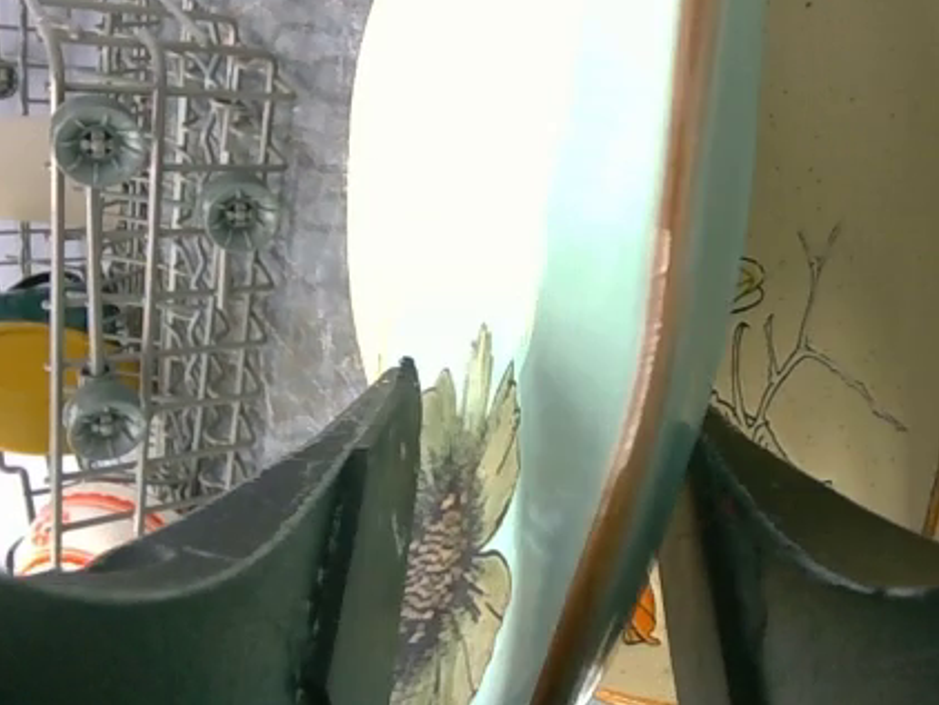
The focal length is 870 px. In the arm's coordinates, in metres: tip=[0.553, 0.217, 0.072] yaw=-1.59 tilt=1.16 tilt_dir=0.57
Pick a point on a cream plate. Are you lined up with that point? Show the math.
Cream plate: pixel (860, 132)
Where the gripper would land if lowered straight down: (736, 364)
Offset right in the image: about 0.041 m
Offset up in the image: about 0.042 m
Image right, in the arm's axes = (cos(yaw), sin(yaw)) = (cos(-1.59), sin(-1.59)) = (-0.019, -1.000)
Image up, in the arm's axes = (-sin(yaw), cos(yaw)) = (1.000, -0.019)
Move = offset right * image right + offset up * image up = 0.041 * (-0.019, -1.000) + 0.042 * (1.000, -0.019) = (0.041, -0.042) m
New position = tip + move = (0.553, 0.217) + (0.041, -0.042) = (0.594, 0.175) m
Distance to move = sqrt(0.041^2 + (-0.042)^2) = 0.059 m
Lined up (within 0.02 m)? 0.059 >= 0.02, so no
